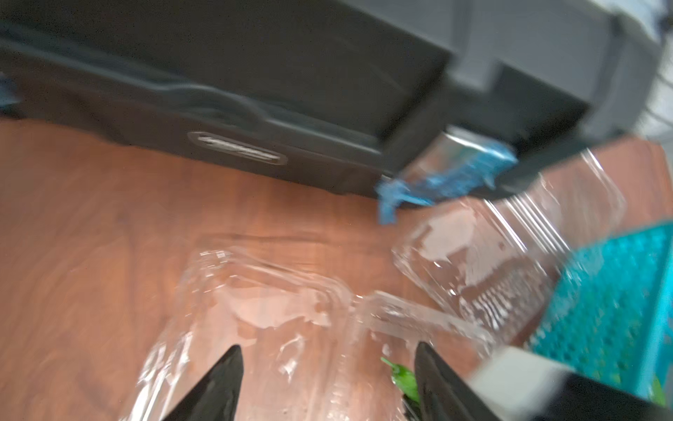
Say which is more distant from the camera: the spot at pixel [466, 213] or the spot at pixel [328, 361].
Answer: The spot at pixel [466, 213]
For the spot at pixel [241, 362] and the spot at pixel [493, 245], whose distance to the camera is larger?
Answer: The spot at pixel [493, 245]
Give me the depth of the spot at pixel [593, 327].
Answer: 23.3 cm
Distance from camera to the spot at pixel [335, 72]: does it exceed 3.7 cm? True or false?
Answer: True
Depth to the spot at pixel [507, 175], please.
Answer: 13.3 cm
